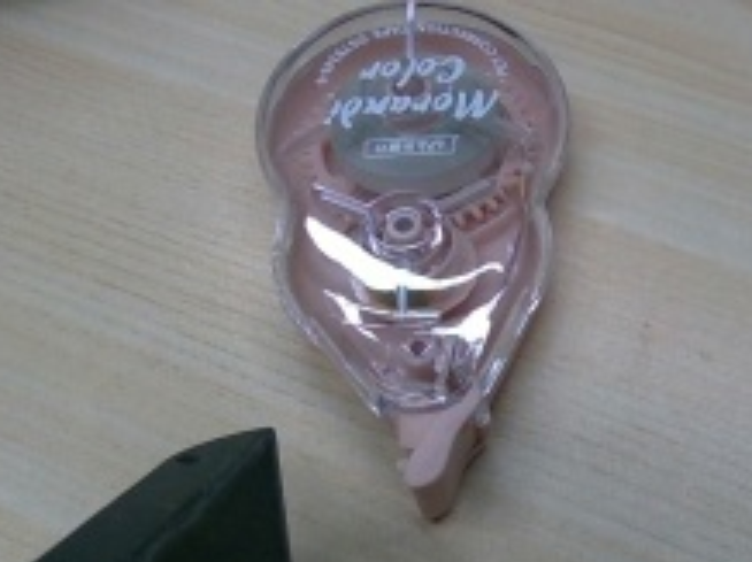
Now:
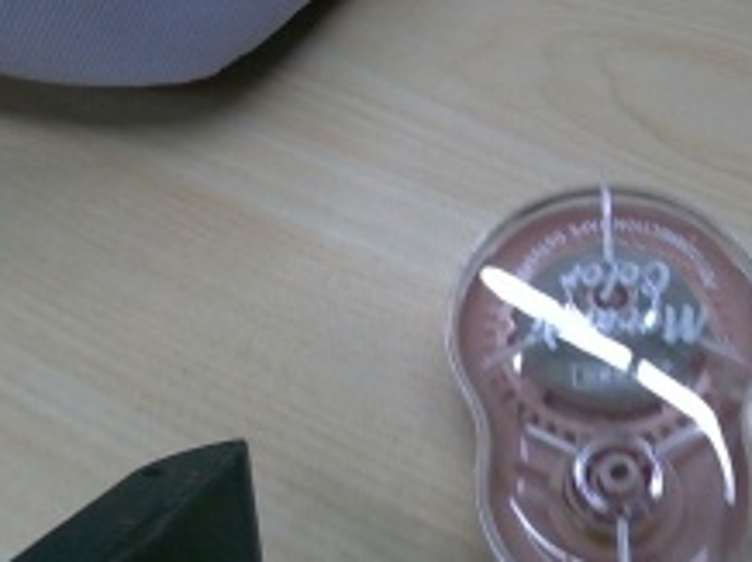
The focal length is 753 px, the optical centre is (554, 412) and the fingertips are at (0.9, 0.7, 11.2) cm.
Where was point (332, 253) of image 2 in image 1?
[163, 91]
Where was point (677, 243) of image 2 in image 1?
[474, 41]
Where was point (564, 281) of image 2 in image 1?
[363, 74]
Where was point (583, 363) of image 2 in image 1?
[375, 138]
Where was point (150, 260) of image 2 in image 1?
out of view
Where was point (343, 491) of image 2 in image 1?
[159, 288]
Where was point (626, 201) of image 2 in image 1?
[428, 11]
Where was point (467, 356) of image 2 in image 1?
[270, 145]
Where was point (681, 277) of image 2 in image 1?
[475, 68]
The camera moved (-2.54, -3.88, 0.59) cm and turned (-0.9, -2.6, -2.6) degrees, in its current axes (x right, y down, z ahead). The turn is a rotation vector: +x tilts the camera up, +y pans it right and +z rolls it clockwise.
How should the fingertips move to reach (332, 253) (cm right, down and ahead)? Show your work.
In image 1: (163, 91)
Lens distortion: small
Corrected for the turn = (163, 91) rotated by (0.9, 2.6, 2.6) degrees = (218, 68)
Parallax in y = 68 - 253 = -185 px
Pixels from centre = 68 - 412 = -344 px
Depth = (focal length × move down - pixels from centre × move ahead) / parallax = (753 × (-3.88) - (-344) × 0.59) / (-185) = (-2921.64 - (-202.96)) / (-185) = -2718.68 / (-185) = 14.7 cm
Right of the camera = (x - centre x) × depth / focal length = (332 - 554) × 14.7 / 753 = -4.3 cm
Down from the camera = (y - centre y) × depth / focal length = (253 - 412) × 14.7 / 753 = -3.1 cm
From the fingertips = (right, down, depth) - fingertips = (-4.3, -3.1, 14.7) - (0.9, 0.7, 11.2) = (-5.2, -3.8, 3.5) cm
Between the fingers? no
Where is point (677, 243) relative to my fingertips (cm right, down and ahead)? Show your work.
In image 1: (474, 41)
Lens distortion: small
Corrected for the turn = (474, 41) rotated by (0.9, 2.6, 2.6) degrees = (525, 25)
Parallax in y = 25 - 243 = -218 px
Pixels from centre = 25 - 412 = -387 px
Depth = (focal length × move down - pixels from centre × move ahead) / parallax = (753 × (-3.88) - (-387) × 0.59) / (-218) = (-2921.64 - (-228.33)) / (-218) = -2693.31 / (-218) = 12.4 cm
Right of the camera = (x - centre x) × depth / focal length = (677 - 554) × 12.4 / 753 = 2.0 cm
Down from the camera = (y - centre y) × depth / focal length = (243 - 412) × 12.4 / 753 = -2.8 cm
From the fingertips = (right, down, depth) - fingertips = (2.0, -2.8, 12.4) - (0.9, 0.7, 11.2) = (1.1, -3.5, 1.2) cm
Between the fingers? no
